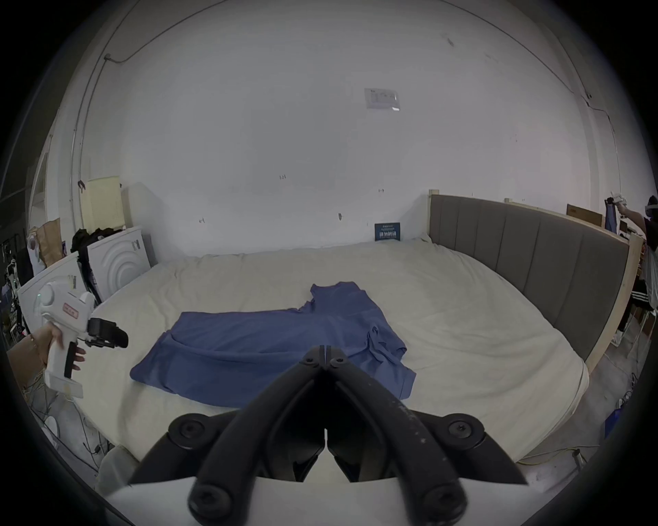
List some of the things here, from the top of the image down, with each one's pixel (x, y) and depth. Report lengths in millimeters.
dark blue sign: [391, 230], 1235 mm
blue shirt: [225, 359], 373 mm

